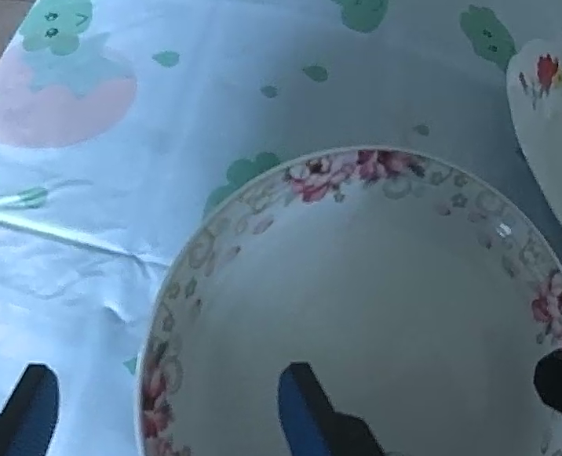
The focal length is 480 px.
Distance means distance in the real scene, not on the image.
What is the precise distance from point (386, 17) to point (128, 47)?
15.8 centimetres

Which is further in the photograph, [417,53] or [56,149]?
[417,53]

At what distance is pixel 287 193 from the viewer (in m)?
0.17

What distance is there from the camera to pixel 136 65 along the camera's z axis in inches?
8.98

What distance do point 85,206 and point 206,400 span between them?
3.84 inches

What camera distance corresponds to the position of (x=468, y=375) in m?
0.18

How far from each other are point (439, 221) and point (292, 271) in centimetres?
6.5

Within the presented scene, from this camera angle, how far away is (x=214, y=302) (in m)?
0.16

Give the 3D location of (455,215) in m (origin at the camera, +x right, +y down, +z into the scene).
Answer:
(0.073, -0.006, 0.189)

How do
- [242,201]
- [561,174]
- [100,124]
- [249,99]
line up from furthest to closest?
[561,174], [249,99], [100,124], [242,201]

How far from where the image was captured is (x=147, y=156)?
0.678 ft

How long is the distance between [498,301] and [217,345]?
120 millimetres

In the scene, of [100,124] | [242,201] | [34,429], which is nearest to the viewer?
[34,429]

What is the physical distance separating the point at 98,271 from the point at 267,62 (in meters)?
0.14

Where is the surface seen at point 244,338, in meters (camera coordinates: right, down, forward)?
(-0.012, 0.039, 0.169)

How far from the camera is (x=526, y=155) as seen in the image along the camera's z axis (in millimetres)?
212

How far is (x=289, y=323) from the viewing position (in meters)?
0.18

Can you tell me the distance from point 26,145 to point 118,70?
0.202 ft

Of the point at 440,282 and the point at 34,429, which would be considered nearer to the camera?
the point at 34,429

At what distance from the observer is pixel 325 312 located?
184mm

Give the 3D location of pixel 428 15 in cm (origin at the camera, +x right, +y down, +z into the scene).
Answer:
(10.4, -13.9, 28.8)

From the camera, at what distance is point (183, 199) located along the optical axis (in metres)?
0.20
